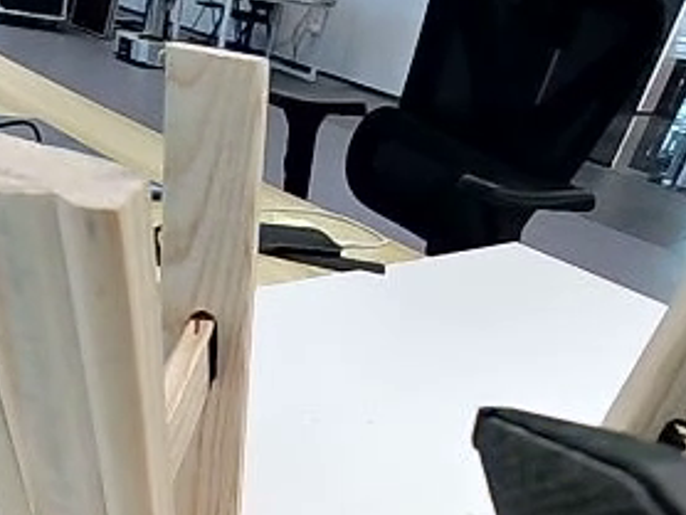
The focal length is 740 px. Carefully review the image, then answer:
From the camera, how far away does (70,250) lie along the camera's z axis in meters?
0.107

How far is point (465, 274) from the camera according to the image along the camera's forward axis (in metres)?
0.918

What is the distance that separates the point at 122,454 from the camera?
0.418 feet

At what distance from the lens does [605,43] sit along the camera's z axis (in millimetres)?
1345

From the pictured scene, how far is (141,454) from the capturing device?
0.128 meters

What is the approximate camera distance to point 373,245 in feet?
3.094

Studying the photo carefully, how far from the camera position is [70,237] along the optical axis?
0.106m
